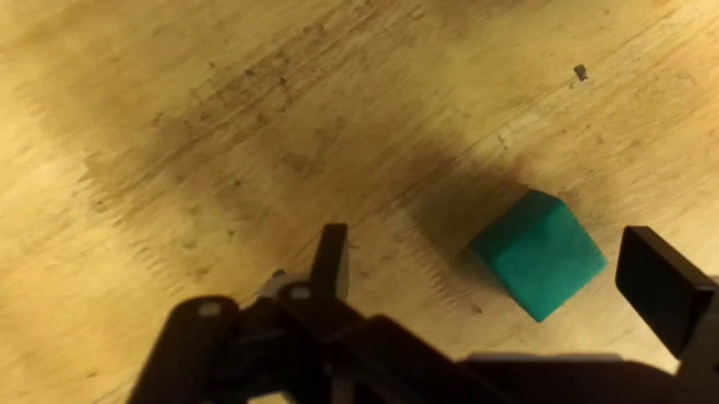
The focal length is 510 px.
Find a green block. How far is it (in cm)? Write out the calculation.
Pixel: (535, 246)
Edges: (505, 212), (574, 293)
Size in the image = √((574 − 505)² + (293 − 212)²) = 106 px
Real size ≈ 3.8 cm
Depth = focal length × real size / size in the image = 510 × 3.8 / 106 = 18.3 cm
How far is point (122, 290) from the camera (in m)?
0.18
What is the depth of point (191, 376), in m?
0.09
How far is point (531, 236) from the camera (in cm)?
18.0
